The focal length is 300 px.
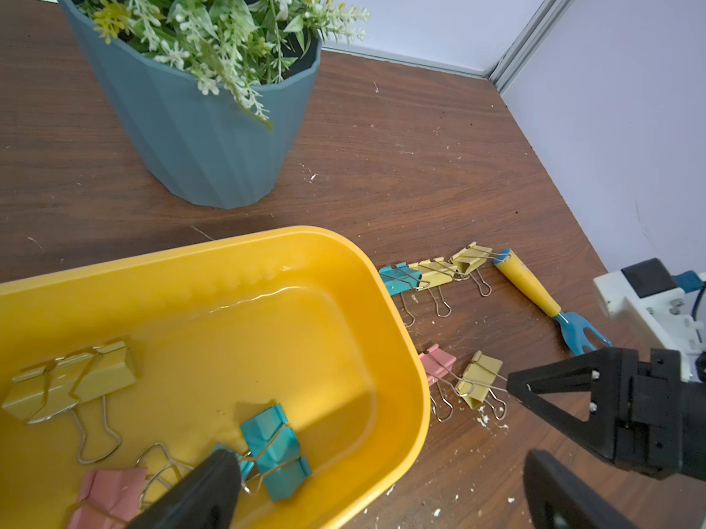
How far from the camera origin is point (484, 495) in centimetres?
23.6

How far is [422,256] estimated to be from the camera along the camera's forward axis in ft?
1.07

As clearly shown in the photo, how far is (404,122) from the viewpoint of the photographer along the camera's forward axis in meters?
0.42

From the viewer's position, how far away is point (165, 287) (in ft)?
0.62

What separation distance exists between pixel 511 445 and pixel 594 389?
0.384 feet

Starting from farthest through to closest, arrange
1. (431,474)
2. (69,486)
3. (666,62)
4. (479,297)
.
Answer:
(666,62) > (479,297) > (431,474) > (69,486)

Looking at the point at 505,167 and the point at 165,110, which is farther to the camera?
the point at 505,167

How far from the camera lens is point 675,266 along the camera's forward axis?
0.41 meters

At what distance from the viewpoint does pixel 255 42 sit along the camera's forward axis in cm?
16.1

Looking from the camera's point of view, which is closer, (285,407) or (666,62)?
(285,407)

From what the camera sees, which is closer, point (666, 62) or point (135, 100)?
point (135, 100)

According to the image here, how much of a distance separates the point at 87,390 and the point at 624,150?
2.202 feet

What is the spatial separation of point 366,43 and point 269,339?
43.2cm

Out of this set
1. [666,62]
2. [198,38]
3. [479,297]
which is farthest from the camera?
[666,62]

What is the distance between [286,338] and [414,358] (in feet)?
0.34

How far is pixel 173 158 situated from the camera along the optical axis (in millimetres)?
212

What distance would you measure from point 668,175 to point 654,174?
0.051ft

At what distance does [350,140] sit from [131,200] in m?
0.23

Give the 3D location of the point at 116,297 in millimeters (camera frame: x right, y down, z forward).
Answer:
(-130, 18, 176)

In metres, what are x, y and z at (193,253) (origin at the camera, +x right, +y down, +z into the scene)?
(-0.090, -0.005, 0.178)

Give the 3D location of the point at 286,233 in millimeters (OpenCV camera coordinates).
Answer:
(-43, -18, 203)

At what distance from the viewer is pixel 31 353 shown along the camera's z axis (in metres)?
0.18

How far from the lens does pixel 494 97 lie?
0.56m
